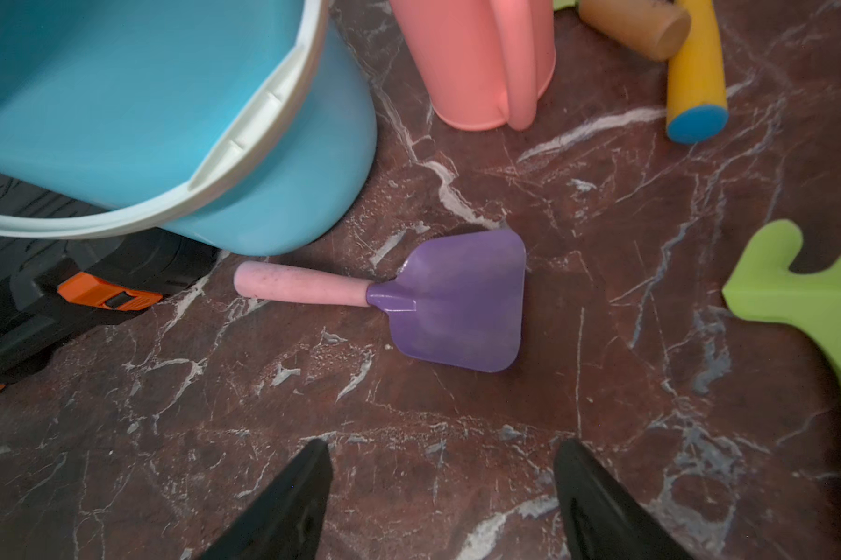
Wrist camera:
What's the left-right and up-down distance between where the gripper is pointing and the blue bucket near [129, 82]?
A) 0.117 m to the left, 0.096 m up
B) 0.117 m to the left, 0.096 m down
C) 0.117 m to the right, 0.096 m up
D) 0.117 m to the right, 0.096 m down
=> A
The gripper tips — how far from the purple shovel near [450, 302]?
A) 0.161 m
B) 0.260 m
C) 0.100 m
D) 0.062 m
=> C
How far are the fingers' ends from the pink watering can near [481, 45]?
A) 0.186 m
B) 0.331 m
C) 0.589 m
=> A
Suppose you drive the end effector forward by 0.03 m. Would you still come up short of the blue bucket near [129, 82]?
A) No
B) Yes
=> B
